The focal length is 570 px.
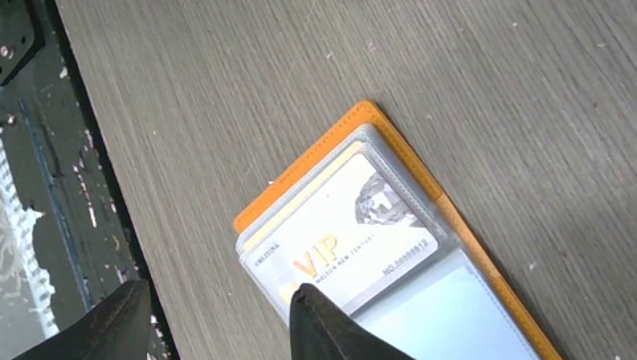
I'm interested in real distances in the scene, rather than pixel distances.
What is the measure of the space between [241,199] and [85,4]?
0.20 metres

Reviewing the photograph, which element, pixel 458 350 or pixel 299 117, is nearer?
pixel 458 350

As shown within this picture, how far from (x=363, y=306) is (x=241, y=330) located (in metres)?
0.09

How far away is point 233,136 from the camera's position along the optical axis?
0.33m

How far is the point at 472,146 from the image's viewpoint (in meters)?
0.26

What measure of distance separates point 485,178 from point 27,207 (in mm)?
351

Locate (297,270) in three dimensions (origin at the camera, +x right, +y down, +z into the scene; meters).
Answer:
(-0.011, 0.045, 0.281)

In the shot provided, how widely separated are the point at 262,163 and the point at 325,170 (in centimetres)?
5.5

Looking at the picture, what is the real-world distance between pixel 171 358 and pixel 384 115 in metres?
0.20

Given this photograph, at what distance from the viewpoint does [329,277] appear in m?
0.27

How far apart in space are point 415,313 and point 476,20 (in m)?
0.13

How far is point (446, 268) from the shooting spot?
0.827ft

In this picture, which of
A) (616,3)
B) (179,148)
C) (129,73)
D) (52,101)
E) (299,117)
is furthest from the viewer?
(52,101)

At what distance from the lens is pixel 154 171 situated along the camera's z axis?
0.36m

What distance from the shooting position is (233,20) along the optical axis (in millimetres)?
329

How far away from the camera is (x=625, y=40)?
0.766ft

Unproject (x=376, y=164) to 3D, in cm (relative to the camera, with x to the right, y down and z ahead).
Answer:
(2.4, -0.6, 25.9)

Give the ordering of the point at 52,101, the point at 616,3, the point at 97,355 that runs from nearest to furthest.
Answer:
the point at 97,355, the point at 616,3, the point at 52,101

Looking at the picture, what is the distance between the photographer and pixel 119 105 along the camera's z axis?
14.90 inches

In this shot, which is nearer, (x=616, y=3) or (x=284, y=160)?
(x=616, y=3)

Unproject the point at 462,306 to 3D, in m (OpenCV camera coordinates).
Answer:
(0.059, 0.053, 0.248)

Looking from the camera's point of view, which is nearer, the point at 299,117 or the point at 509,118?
the point at 509,118

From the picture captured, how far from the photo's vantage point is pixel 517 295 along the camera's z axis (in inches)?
9.83
